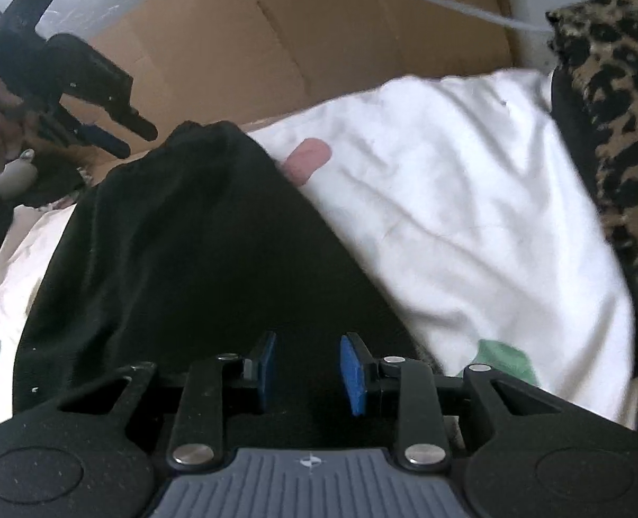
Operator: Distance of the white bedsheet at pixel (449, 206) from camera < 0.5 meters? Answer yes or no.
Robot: yes
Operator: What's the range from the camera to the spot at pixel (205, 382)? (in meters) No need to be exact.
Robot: 0.08 meters
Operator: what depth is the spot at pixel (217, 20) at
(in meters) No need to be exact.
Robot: 0.39 meters
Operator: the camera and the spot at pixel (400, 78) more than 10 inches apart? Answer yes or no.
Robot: yes
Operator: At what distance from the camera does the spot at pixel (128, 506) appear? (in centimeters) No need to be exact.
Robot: 4 centimeters
